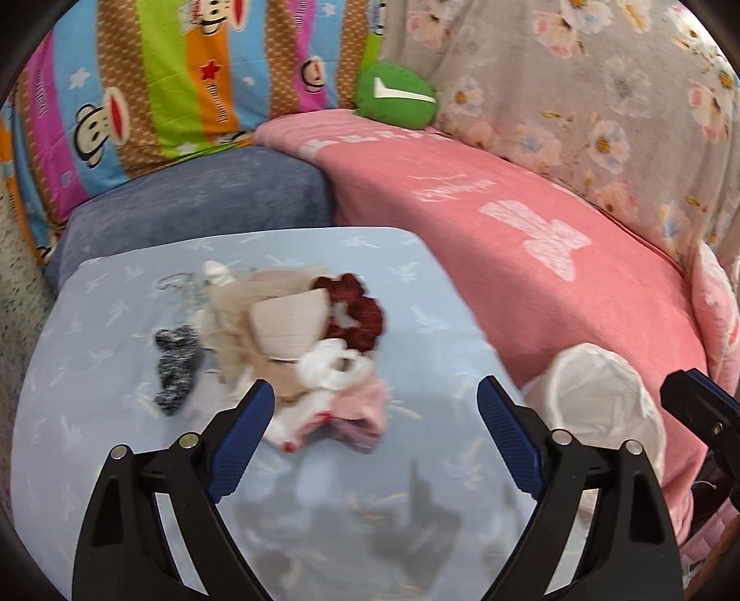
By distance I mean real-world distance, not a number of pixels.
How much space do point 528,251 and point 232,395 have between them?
1.463 ft

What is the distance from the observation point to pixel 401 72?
913 millimetres

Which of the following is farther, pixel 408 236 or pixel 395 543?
pixel 408 236

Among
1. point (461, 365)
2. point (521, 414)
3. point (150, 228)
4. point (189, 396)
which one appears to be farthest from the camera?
point (150, 228)

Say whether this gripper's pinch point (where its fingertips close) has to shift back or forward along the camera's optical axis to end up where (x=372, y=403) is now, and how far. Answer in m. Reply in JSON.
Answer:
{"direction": "forward", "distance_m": 0.089}

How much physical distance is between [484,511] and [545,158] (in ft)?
3.47

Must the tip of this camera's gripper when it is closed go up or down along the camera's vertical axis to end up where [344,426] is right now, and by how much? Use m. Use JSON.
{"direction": "down", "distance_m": 0.059}

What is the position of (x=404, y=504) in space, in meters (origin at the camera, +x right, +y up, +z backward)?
(0.023, -0.163, -0.187)

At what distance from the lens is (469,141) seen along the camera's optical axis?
0.99m

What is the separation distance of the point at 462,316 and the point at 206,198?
1.870 feet

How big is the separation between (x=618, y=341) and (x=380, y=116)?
111.6 cm

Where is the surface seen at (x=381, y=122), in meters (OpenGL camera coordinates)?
(0.022, 0.732, -0.993)

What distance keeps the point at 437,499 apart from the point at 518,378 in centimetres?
32.8

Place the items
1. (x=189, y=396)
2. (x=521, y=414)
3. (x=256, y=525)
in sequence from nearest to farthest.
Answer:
(x=521, y=414) < (x=256, y=525) < (x=189, y=396)

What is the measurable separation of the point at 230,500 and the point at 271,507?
1.36 inches

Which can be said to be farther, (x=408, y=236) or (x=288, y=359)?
(x=408, y=236)

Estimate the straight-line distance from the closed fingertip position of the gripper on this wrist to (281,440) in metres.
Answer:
0.11

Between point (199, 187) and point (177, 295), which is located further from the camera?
point (199, 187)

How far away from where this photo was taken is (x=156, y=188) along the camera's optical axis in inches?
21.30

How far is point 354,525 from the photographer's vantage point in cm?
16.9

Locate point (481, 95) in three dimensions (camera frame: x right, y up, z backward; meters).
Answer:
(0.398, 0.784, -0.812)

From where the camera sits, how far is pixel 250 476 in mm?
183

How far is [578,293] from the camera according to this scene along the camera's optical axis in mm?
362

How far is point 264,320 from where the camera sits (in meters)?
0.22

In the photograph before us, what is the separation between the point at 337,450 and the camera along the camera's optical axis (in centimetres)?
21.5

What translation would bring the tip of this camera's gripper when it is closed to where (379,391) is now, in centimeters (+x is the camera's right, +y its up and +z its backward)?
(0.3, -4.6, -11.8)

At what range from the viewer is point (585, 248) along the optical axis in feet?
1.58
